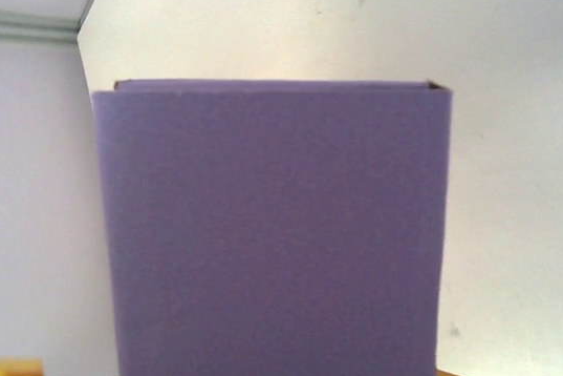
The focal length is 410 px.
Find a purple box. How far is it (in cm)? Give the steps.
Position in the image: (276, 208)
Endpoints: (112, 280), (438, 280)
Size in the image = 438 - 112 = 326 px
Physical size ≈ 4.3 cm
Distance = focal length · physical size / size in the image = 410 · 4.3 / 326 = 5.4 cm
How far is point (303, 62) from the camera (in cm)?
29.6
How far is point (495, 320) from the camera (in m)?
0.219
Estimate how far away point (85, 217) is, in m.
0.716
